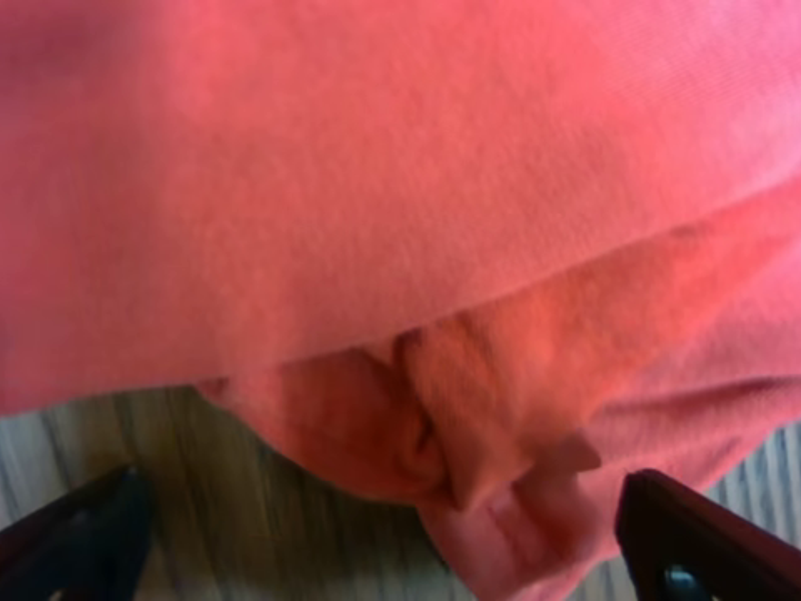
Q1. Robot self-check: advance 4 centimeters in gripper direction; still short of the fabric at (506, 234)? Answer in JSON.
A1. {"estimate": false}

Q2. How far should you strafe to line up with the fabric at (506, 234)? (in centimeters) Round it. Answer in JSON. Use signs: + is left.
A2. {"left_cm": -2}

